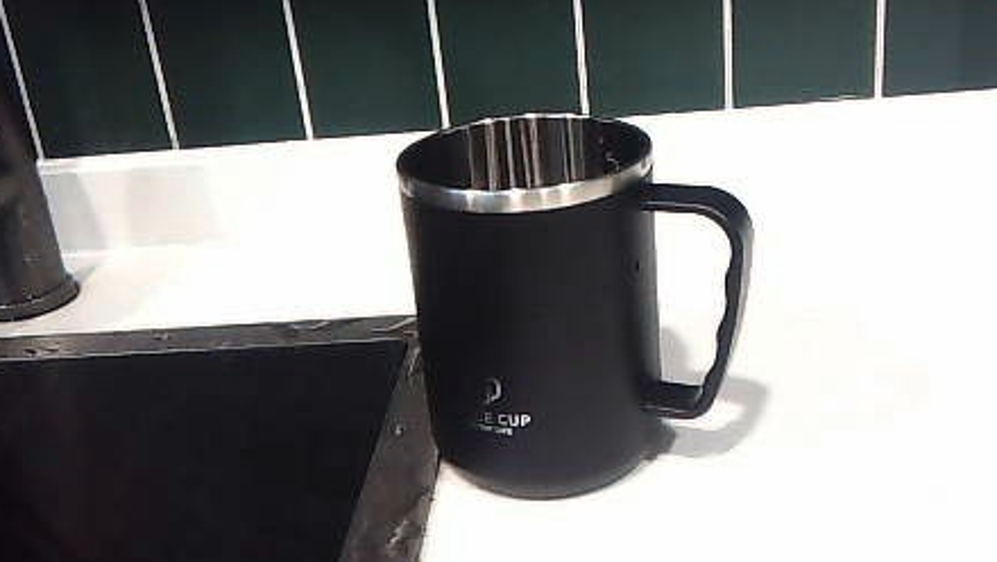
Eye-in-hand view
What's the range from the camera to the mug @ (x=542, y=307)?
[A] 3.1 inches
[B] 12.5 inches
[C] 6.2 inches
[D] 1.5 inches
B
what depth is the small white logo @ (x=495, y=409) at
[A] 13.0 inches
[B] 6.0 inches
A
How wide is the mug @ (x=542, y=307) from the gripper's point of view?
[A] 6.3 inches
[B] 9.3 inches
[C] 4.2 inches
C
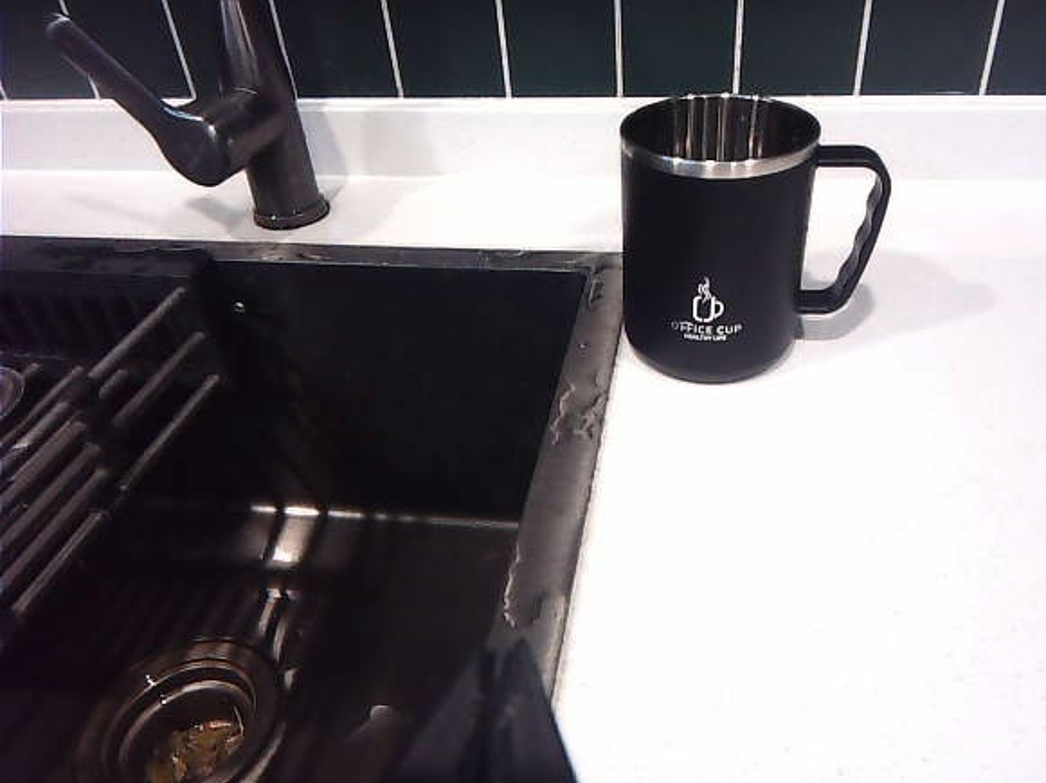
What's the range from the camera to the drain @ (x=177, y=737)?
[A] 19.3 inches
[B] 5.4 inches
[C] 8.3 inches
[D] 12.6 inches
A
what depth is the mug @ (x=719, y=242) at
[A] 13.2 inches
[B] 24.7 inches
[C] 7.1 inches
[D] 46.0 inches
A
